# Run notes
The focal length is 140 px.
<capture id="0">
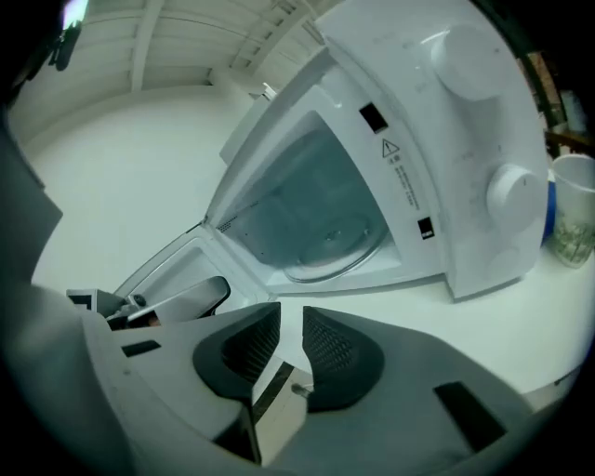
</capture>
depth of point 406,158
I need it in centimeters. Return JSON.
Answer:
{"answer_cm": 8.2}
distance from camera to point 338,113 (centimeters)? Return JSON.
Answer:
{"answer_cm": 8.7}
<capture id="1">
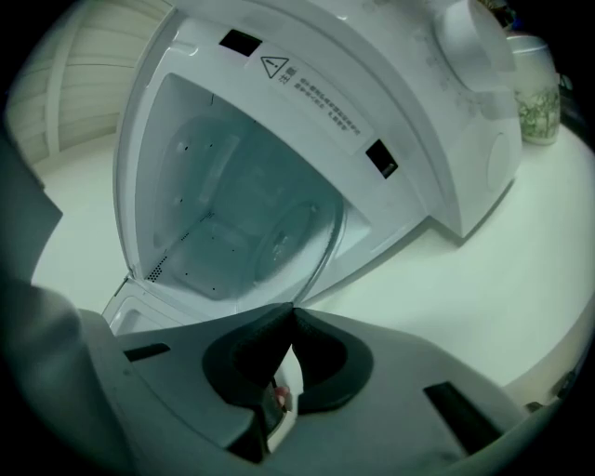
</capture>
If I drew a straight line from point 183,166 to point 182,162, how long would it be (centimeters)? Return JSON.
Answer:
{"answer_cm": 0.9}
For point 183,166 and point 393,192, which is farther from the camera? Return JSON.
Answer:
{"answer": "point 183,166"}
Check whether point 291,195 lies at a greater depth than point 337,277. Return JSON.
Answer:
{"answer": true}
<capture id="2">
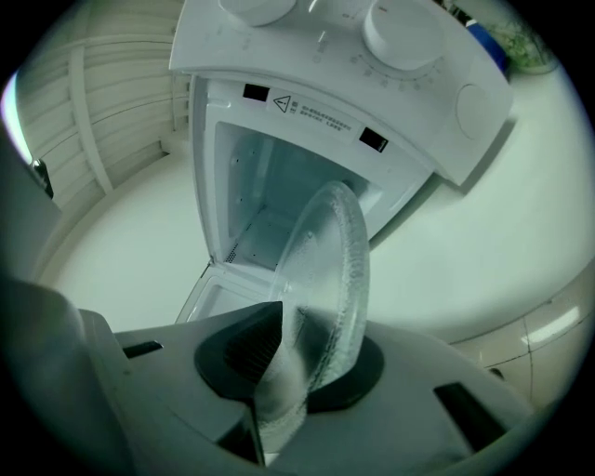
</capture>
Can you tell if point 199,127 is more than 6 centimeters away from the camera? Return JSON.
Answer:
{"answer": true}
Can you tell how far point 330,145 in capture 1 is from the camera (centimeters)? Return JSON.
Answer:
{"answer_cm": 6.7}
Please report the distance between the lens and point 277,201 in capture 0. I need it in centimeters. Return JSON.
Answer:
{"answer_cm": 44.4}
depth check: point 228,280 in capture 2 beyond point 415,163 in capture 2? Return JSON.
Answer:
{"answer": true}
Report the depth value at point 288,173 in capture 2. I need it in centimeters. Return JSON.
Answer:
{"answer_cm": 37.5}
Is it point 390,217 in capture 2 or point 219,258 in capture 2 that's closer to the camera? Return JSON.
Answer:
{"answer": "point 390,217 in capture 2"}
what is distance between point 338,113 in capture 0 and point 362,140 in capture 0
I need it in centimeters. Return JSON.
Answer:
{"answer_cm": 2.8}
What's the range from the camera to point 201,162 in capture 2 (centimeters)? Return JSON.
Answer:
{"answer_cm": 13.9}
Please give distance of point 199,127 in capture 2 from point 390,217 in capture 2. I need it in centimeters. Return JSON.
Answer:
{"answer_cm": 23.4}
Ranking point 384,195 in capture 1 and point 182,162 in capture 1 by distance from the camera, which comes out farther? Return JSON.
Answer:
{"answer": "point 182,162 in capture 1"}
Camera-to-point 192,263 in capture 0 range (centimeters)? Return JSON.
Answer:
{"answer_cm": 24.2}
